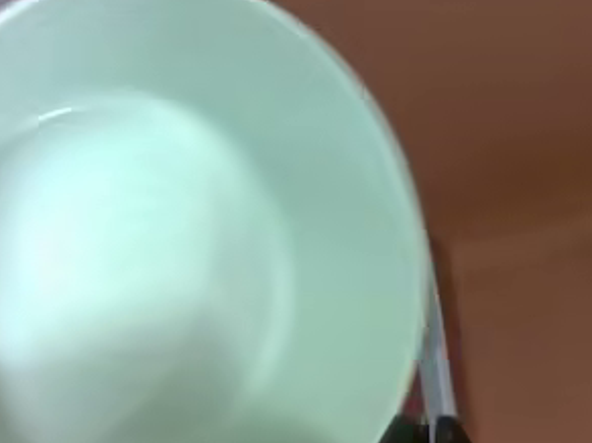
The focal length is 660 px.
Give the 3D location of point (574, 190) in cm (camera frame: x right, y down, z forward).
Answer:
(21.5, -2.4, 48.1)

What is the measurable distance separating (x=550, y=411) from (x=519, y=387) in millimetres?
31

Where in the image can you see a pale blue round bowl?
(145, 267)

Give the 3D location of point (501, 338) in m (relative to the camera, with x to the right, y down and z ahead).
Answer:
(0.169, 0.097, 0.525)

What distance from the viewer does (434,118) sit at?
36.8 cm

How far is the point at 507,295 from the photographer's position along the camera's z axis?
531mm

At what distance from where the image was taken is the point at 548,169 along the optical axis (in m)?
0.44

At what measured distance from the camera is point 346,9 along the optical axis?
27.8 centimetres

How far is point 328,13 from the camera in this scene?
0.28m

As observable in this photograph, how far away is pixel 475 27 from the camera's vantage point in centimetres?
29.2

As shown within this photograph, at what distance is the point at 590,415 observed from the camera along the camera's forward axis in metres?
0.47

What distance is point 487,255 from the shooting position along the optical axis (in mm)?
548
